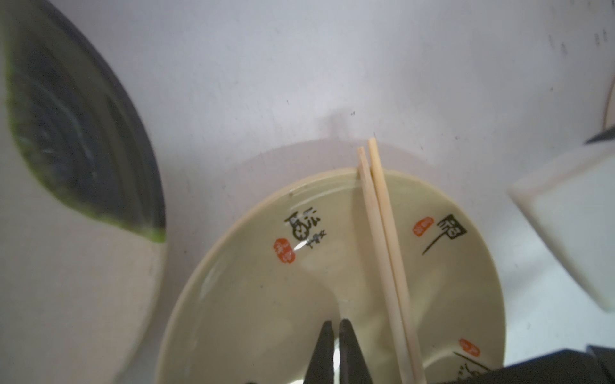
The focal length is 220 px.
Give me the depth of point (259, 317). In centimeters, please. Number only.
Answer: 9.0
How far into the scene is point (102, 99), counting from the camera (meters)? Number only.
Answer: 0.072
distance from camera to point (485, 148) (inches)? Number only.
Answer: 5.1
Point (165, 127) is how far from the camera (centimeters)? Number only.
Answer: 8.3
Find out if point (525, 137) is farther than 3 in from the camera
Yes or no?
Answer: Yes
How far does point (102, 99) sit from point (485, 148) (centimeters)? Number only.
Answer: 18.0
